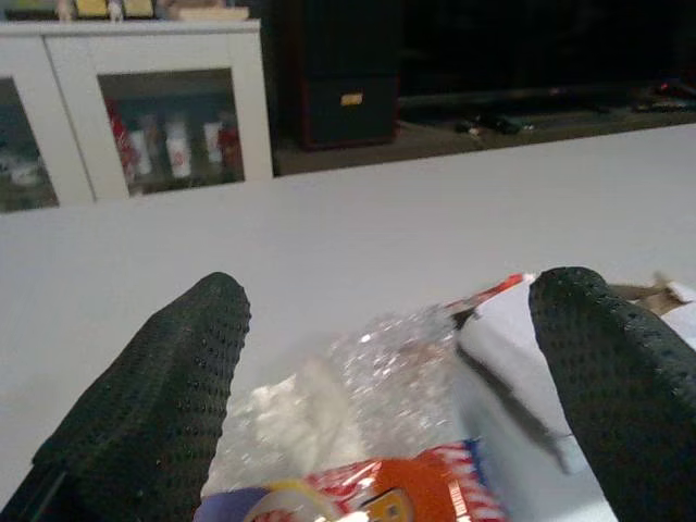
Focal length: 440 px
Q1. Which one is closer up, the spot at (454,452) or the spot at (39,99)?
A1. spot at (454,452)

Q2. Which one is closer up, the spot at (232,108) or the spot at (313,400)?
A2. spot at (313,400)

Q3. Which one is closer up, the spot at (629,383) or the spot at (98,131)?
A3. spot at (629,383)

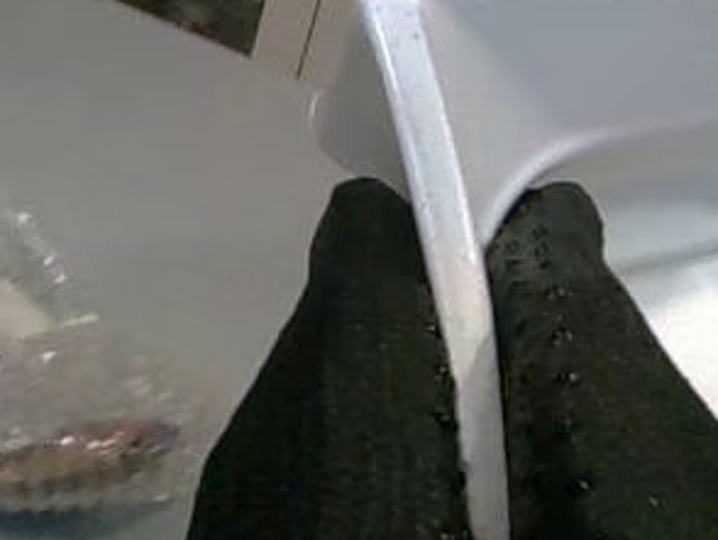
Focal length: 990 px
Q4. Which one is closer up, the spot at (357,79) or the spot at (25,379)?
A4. spot at (357,79)

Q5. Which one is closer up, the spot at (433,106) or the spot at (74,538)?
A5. spot at (433,106)

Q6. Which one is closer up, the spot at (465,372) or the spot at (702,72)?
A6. spot at (465,372)

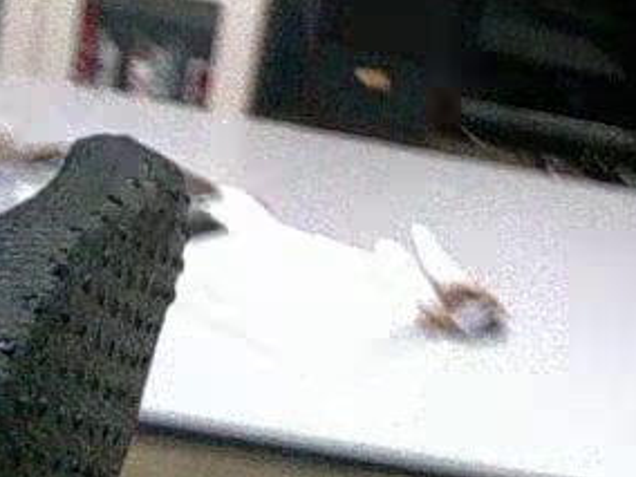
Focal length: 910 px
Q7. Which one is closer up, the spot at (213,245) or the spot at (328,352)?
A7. spot at (328,352)

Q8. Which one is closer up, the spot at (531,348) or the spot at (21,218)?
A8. spot at (21,218)

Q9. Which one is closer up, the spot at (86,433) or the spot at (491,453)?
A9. spot at (86,433)

